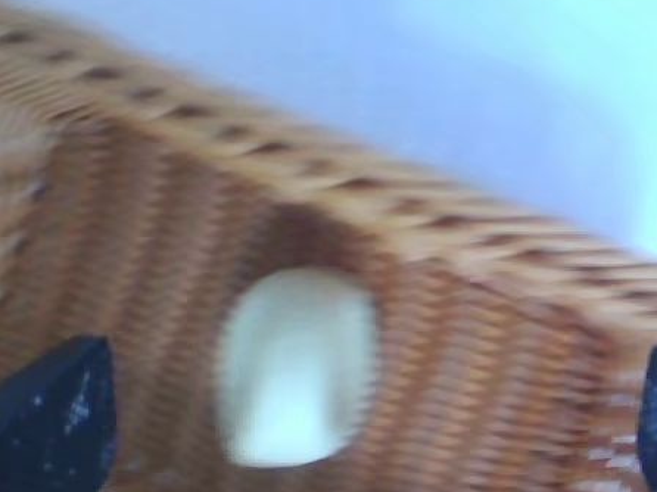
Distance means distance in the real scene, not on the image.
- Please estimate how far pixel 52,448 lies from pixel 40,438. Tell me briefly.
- Around 0.4 centimeters, point to point.
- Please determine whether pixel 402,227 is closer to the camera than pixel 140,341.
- yes
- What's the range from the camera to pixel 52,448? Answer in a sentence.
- The depth is 10.4 centimeters.
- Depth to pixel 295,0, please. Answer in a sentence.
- That's 25.8 centimeters.
